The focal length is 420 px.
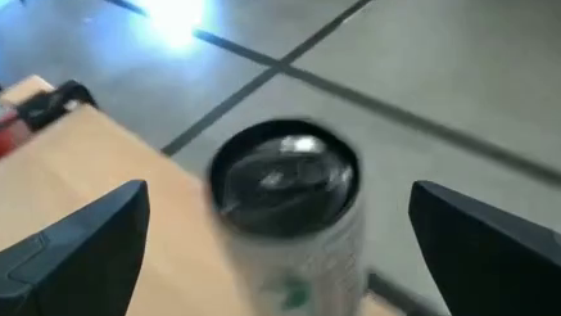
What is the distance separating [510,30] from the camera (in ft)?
6.78

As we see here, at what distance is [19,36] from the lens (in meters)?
2.81

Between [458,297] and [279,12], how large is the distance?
2596mm

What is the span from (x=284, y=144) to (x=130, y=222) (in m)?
0.08

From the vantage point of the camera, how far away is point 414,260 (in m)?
1.34

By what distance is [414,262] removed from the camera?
1.33 meters

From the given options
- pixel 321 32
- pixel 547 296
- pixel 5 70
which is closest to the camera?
pixel 547 296

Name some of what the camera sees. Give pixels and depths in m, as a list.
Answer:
- can [289, 224]: 0.135 m

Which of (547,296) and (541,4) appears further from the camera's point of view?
(541,4)

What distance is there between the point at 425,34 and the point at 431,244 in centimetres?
226.8

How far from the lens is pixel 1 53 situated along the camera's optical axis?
2687 millimetres

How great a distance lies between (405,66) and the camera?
6.558ft

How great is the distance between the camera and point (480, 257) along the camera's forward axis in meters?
0.09

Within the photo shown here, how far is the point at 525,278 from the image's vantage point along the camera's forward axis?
74 millimetres

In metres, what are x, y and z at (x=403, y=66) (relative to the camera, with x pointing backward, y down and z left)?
(-2.001, -0.437, -0.578)

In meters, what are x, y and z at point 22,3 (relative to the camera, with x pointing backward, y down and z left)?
(-3.230, -1.278, 2.134)

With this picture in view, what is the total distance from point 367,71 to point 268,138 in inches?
76.27

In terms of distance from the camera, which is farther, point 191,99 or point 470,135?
point 191,99
